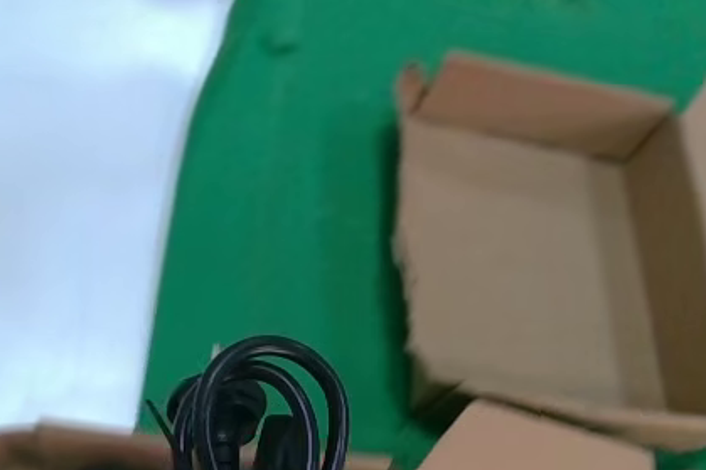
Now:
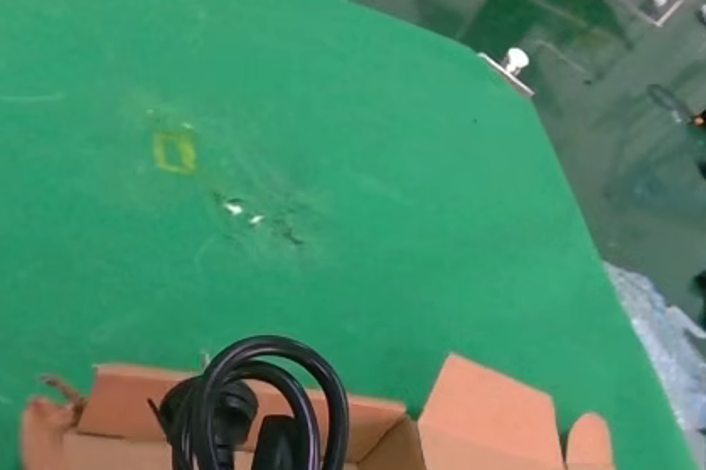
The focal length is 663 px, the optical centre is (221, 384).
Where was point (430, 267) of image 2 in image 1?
[705, 28]
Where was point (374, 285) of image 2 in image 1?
[648, 41]
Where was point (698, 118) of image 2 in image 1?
out of view
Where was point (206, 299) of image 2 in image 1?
[504, 42]
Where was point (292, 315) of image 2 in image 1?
[573, 59]
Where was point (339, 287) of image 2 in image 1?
[615, 40]
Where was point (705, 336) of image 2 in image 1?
out of view
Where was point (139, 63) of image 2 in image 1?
out of view
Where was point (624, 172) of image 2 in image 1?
out of view
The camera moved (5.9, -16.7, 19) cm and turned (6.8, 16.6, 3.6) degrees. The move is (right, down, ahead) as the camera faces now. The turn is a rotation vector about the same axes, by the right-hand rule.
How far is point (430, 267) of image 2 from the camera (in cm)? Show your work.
Same point in image 1: (705, 28)
Lens distortion: too large to triangulate
Depth by eye ≈ 52.5 cm
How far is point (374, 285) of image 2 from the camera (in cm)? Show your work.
Same point in image 1: (648, 41)
Lens distortion: too large to triangulate
Depth by eye ≈ 48.8 cm
